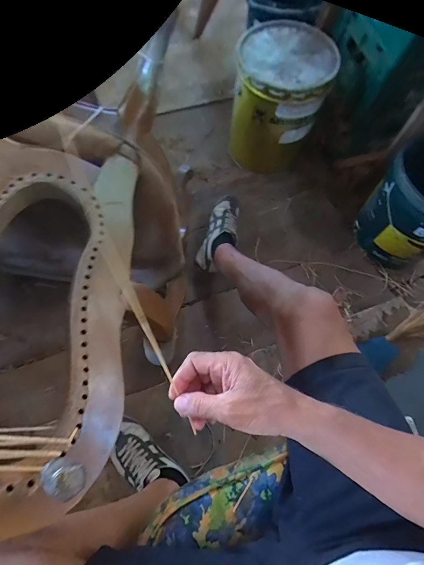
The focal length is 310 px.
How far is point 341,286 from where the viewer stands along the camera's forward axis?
0.980 metres

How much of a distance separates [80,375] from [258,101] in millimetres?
906

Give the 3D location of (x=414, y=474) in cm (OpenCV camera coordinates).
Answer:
(19.4, 18.4, 29.6)

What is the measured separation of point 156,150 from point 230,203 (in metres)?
0.454

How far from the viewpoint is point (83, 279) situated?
1.285ft

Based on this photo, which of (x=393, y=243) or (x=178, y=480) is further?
(x=393, y=243)

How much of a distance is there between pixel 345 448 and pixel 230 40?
1567mm

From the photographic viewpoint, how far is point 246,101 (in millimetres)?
945

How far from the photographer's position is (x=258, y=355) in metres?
0.858

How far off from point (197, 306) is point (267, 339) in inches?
8.89

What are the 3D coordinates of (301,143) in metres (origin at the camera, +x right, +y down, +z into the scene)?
(0.303, -0.474, 1.050)

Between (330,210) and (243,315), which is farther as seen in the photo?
(330,210)

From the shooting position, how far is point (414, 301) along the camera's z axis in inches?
39.26

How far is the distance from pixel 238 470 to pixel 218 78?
142.6 cm

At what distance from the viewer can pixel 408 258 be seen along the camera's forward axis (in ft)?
3.149

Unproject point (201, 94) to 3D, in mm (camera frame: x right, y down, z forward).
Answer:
(-43, -764, 1254)

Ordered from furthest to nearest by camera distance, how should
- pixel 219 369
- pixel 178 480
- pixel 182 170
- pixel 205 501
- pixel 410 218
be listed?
pixel 182 170 > pixel 410 218 > pixel 178 480 > pixel 205 501 > pixel 219 369

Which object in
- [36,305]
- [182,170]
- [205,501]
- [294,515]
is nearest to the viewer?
[294,515]

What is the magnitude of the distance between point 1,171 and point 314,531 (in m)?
0.606

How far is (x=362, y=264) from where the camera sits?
105.2 centimetres

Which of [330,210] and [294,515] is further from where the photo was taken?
[330,210]

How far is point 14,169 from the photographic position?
42.2 cm

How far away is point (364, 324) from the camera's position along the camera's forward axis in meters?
0.913
